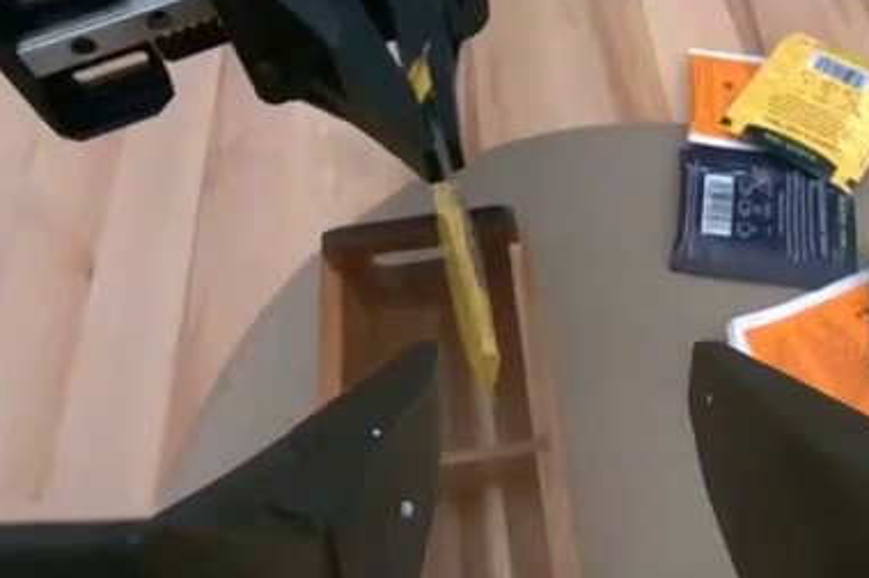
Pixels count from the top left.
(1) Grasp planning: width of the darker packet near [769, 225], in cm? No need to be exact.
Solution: 7cm
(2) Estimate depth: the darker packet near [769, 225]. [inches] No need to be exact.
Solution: 12in
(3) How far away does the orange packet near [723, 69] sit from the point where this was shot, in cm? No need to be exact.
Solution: 36cm
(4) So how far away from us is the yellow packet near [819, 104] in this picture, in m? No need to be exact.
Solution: 0.34m
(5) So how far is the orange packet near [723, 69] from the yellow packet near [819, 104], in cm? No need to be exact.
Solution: 5cm
